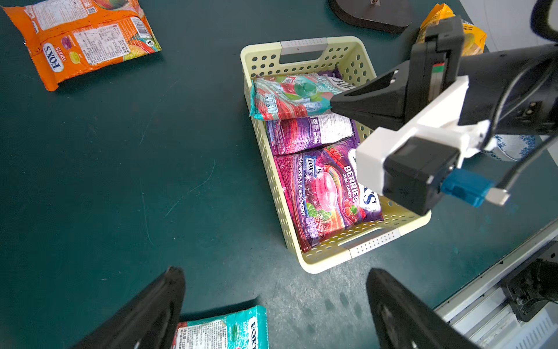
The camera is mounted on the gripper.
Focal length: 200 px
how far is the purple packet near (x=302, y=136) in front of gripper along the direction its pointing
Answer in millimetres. Roughly 221 mm.
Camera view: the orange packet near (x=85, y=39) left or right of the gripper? Left.
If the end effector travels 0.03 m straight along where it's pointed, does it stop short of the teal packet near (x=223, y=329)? Yes.
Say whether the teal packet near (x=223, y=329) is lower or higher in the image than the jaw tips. Lower.
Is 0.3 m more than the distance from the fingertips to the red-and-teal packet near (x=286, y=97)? Yes.
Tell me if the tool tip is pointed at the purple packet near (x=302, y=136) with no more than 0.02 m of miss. No.
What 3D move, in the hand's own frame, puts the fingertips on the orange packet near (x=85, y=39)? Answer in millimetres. 275 mm left / 117 mm up / 268 mm forward.
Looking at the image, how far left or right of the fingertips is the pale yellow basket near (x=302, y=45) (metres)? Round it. 0.04 m right.
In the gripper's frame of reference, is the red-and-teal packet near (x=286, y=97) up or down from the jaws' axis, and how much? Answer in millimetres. 53 mm up.
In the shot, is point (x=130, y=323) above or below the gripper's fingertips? Below.
